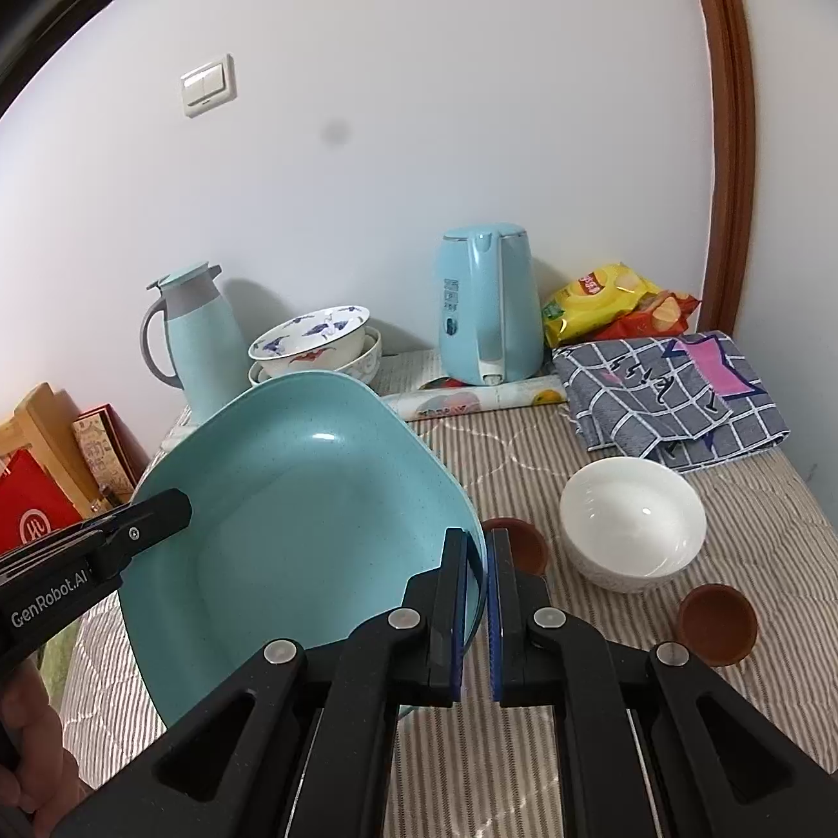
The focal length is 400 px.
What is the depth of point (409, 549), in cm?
13.6
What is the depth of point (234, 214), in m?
0.453
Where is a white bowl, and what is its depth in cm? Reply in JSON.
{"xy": [634, 522], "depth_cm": 32.9}
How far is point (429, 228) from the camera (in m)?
0.524
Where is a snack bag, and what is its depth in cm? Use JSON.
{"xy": [588, 303], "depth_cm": 52.2}
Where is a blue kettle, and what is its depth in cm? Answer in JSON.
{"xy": [491, 330], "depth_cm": 41.6}
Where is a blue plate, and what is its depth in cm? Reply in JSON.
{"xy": [319, 501], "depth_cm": 15.2}
